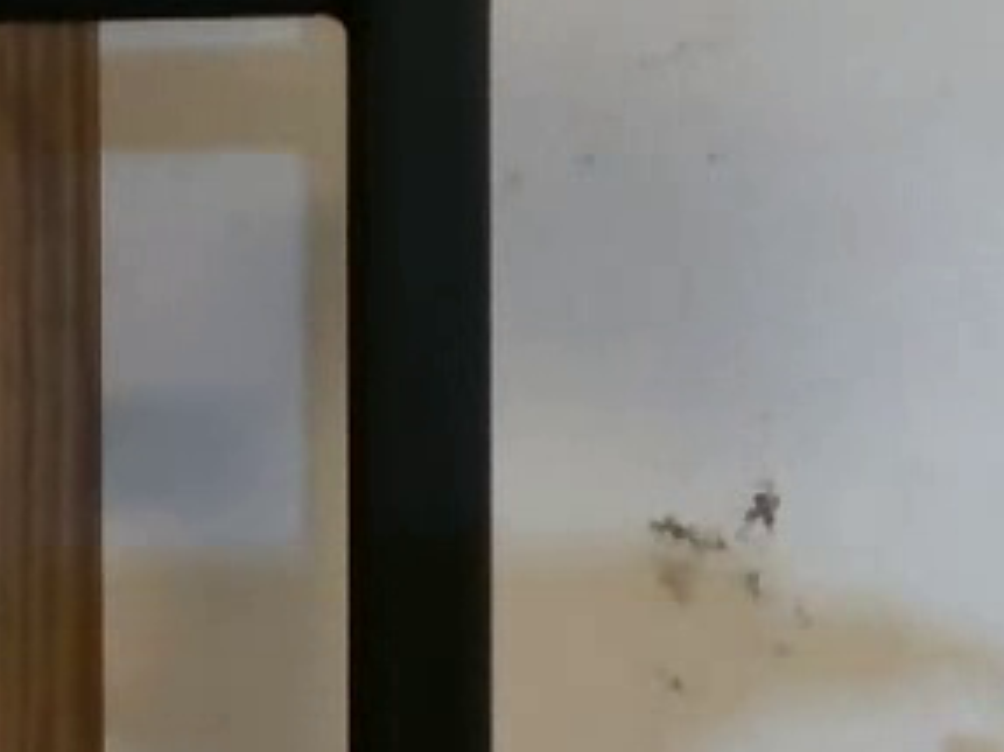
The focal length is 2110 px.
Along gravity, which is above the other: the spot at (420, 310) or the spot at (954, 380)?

the spot at (420, 310)

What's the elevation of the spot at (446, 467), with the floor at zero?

~72 millimetres

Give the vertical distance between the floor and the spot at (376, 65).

~73 millimetres

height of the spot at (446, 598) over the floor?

~72 millimetres

